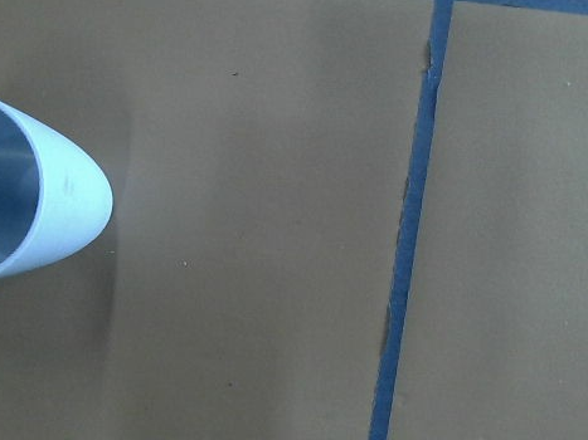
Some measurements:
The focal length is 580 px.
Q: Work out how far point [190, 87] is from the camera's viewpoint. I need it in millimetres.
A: approximately 335 millimetres
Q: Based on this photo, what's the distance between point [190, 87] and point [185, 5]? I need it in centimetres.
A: approximately 4.7 centimetres
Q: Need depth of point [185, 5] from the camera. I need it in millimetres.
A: approximately 336 millimetres
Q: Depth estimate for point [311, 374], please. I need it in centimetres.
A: approximately 32.7 centimetres
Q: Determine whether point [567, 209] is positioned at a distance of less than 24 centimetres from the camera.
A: no
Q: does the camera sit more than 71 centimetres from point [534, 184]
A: no
